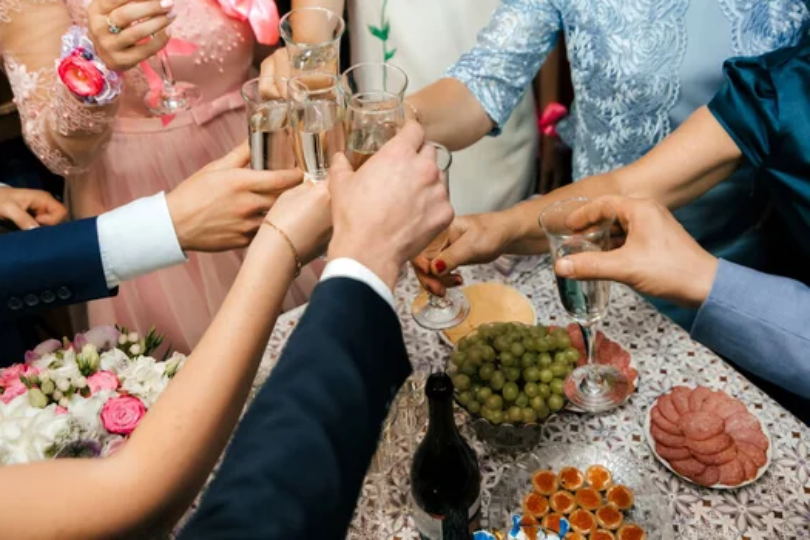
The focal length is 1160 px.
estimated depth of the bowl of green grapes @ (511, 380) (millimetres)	1211
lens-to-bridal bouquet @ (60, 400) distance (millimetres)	1183
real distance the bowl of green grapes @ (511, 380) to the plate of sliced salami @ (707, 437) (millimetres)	204
